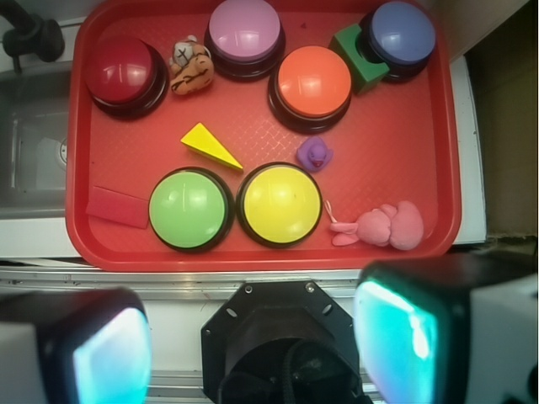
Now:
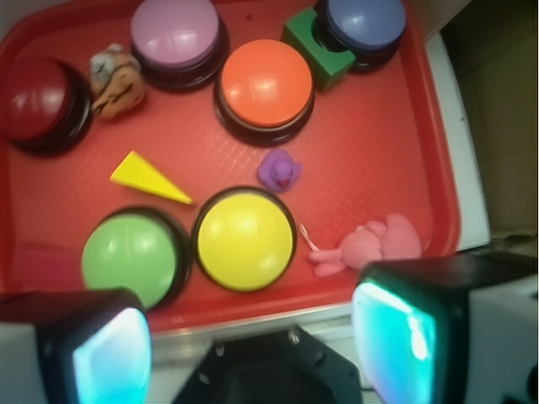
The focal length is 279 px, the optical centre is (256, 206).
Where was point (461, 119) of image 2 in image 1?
[474, 133]
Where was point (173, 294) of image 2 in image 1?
[216, 240]
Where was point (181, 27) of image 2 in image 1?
[248, 28]
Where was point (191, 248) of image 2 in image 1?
[236, 206]
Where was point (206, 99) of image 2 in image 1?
[261, 89]
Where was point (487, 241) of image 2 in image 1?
[483, 240]
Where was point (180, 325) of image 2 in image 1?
[217, 267]
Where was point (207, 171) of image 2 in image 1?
[254, 148]
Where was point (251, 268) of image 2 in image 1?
[283, 227]
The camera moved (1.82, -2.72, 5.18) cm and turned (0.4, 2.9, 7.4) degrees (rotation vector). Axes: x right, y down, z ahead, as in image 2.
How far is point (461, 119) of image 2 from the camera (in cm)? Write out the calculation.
In image 1: (474, 133)
Lens distortion: too large to triangulate
Estimated depth ≈ 26.5 cm
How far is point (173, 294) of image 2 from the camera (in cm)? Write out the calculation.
In image 1: (216, 240)
Lens distortion: small
Corrected for the turn = (216, 240) rotated by (-0.4, -2.9, -7.4) degrees = (206, 248)
Shift in y = 248 − 294 = -46 px
Pixels from centre = 248 − 206 = 42 px
Depth = (focal length × move down − pixels from centre × move ahead) / shift = (279 × (-2.72) − 42 × 5.18) / (-46) = (-758.88 − 217.56) / (-46) = -976.44 / (-46) = 21.2 cm
